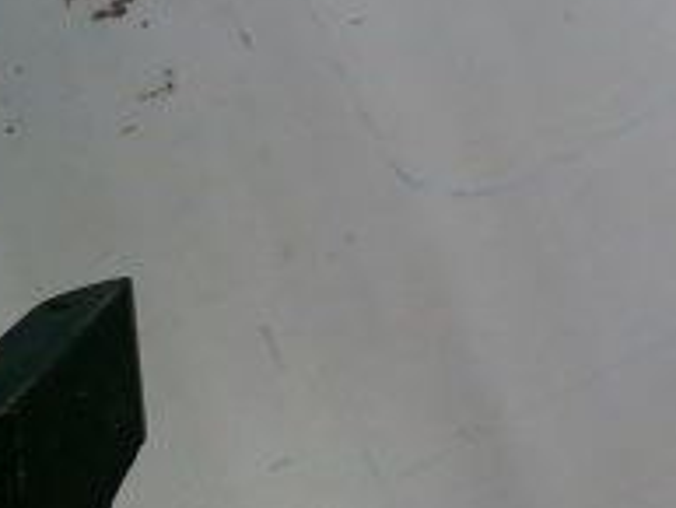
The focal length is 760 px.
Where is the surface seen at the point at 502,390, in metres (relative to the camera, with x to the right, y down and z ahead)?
(0.056, 0.046, 0.256)

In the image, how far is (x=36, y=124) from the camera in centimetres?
26.7

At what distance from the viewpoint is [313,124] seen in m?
0.266

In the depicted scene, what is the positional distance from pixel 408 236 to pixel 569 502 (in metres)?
0.105

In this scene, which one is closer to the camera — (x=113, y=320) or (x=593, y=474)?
(x=113, y=320)

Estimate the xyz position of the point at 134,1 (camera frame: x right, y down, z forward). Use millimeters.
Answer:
(-71, -88, 271)

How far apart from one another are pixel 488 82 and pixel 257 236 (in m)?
0.097

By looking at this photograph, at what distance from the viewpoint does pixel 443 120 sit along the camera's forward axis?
0.871ft

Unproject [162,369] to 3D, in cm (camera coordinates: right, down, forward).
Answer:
(-5.9, 3.9, 25.8)

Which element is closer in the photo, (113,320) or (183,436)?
(113,320)

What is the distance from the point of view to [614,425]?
255mm

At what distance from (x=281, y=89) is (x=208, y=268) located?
0.067 metres

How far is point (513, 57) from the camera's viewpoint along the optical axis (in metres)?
0.267

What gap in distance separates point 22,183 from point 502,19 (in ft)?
0.579

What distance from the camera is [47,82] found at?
0.268 metres

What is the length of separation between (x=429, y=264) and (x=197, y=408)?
0.303 feet

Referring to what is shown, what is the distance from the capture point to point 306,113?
266mm

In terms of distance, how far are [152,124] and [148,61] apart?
0.074 ft

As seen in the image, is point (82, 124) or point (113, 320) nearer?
point (113, 320)

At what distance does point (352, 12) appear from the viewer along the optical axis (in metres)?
0.270

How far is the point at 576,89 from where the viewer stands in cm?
26.6
